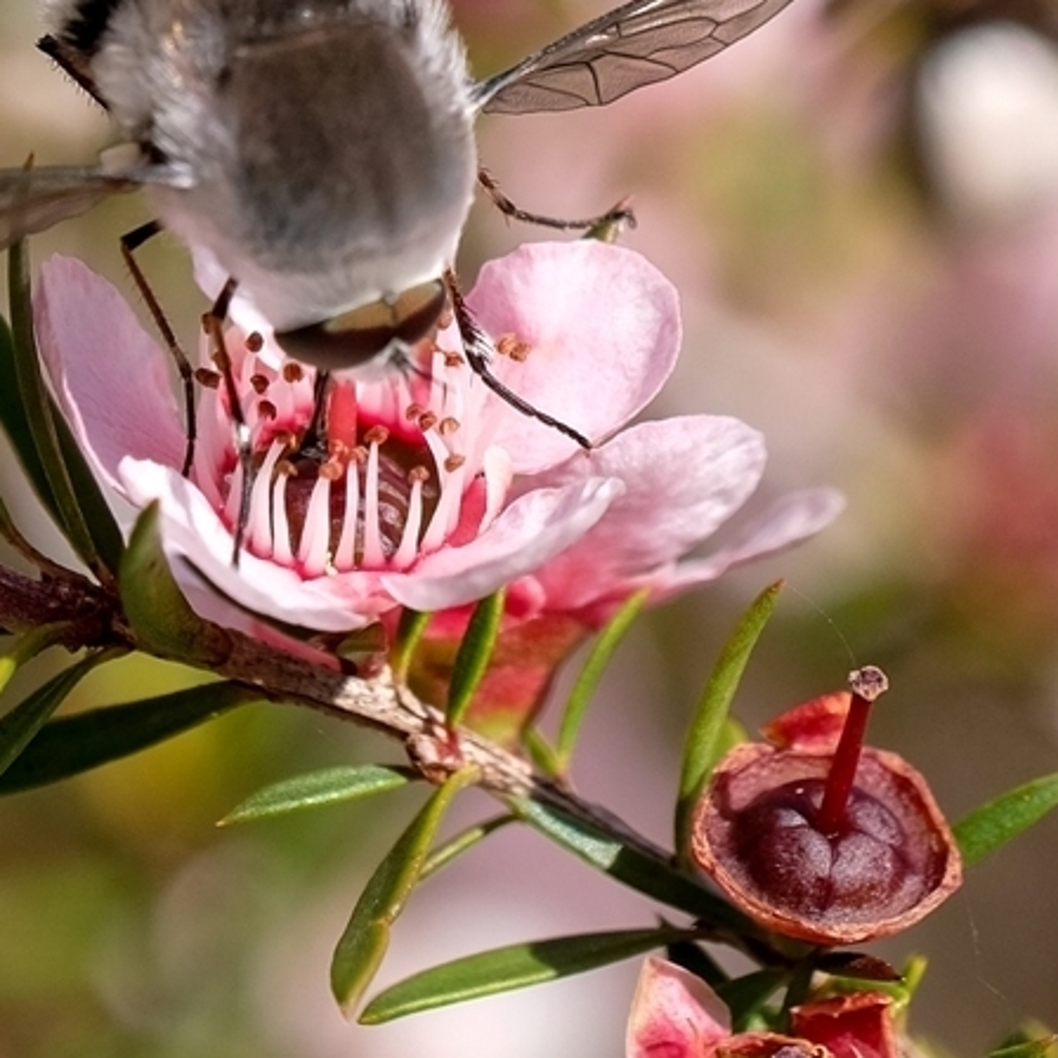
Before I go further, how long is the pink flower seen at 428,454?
2 cm
